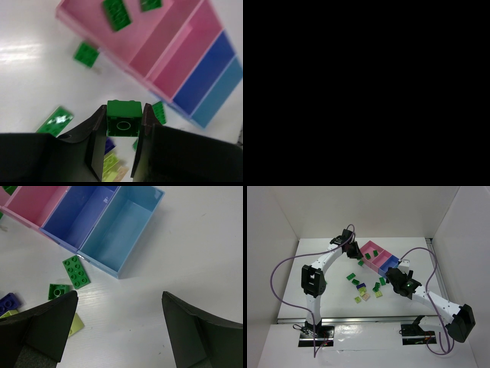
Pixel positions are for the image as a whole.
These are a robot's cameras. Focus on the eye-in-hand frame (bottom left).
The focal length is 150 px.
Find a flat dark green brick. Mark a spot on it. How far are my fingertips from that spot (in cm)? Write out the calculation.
Where the fingertips would meet: pixel (118, 295), depth ≈ 14.9 cm
Flat dark green brick: pixel (76, 272), depth ≈ 29.9 cm
Forward = object depth - fingertip depth = 29.9 - 14.9 = 15.0 cm
Right of the fingertips ≈ -9.1 cm
Down from the fingertips ≈ -2.6 cm
Total distance = √(forward² + right² + down²) = √(15.0² + (-9.1)² + (-2.6)²) = 17.7 cm
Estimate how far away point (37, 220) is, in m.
0.32
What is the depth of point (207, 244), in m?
0.32
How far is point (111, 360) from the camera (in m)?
0.29
